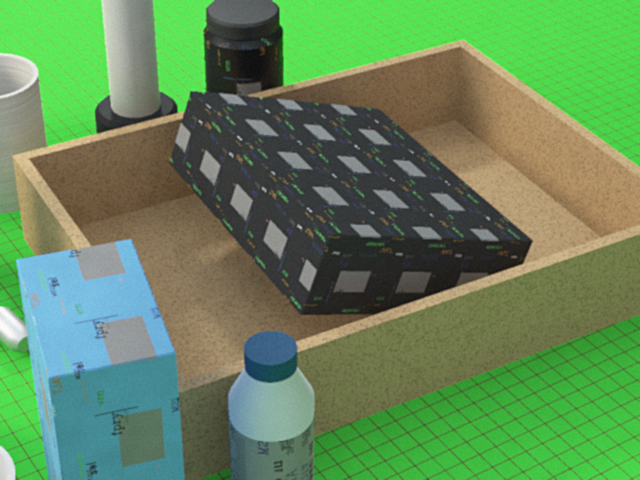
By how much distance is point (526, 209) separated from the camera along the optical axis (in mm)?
1100

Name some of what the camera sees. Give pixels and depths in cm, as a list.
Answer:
- box [339, 203]: 91.6 cm

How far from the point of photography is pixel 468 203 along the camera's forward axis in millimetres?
990

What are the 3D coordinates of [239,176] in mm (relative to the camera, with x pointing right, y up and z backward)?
(-56, 44, -957)

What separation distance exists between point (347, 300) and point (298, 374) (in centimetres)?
12.9

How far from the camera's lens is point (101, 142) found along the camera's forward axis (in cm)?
104.5

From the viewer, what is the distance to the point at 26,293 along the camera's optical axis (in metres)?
0.738

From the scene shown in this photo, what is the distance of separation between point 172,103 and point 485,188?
0.273 m

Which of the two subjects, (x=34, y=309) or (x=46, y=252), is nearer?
(x=34, y=309)

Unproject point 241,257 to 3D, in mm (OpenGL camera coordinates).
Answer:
(-59, -13, -1044)

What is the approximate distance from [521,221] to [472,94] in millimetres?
145

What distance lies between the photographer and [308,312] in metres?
0.892

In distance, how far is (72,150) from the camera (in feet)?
3.400

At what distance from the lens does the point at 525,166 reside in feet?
3.725

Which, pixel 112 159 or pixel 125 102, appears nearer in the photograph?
pixel 112 159

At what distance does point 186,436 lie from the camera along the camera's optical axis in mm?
831

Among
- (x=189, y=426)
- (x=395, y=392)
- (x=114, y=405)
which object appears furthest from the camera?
(x=395, y=392)

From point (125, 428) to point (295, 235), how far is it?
22.5 cm
